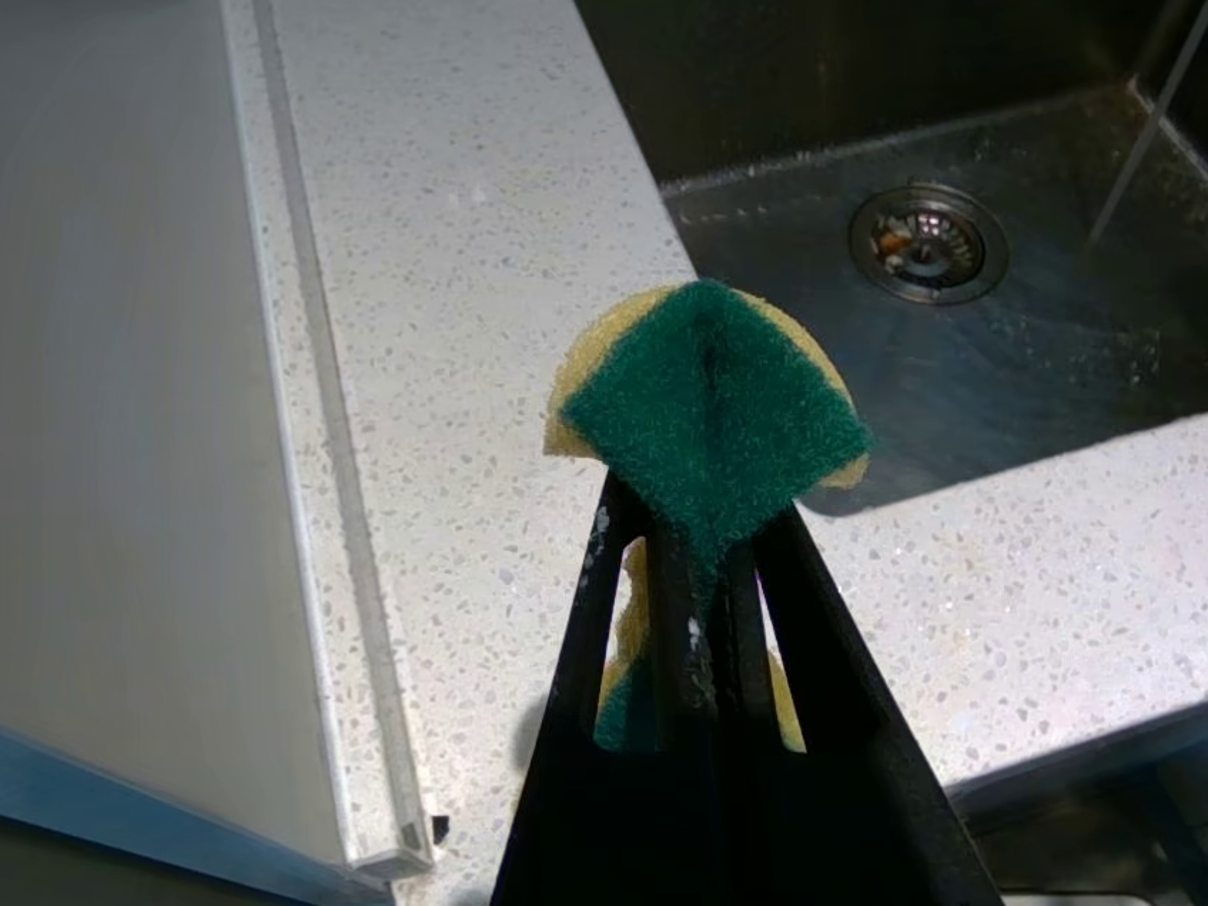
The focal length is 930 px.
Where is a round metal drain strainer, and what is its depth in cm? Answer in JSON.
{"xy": [929, 246], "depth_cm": 70.2}
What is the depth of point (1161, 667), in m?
0.313
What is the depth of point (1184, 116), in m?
0.746
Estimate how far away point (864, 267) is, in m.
0.693
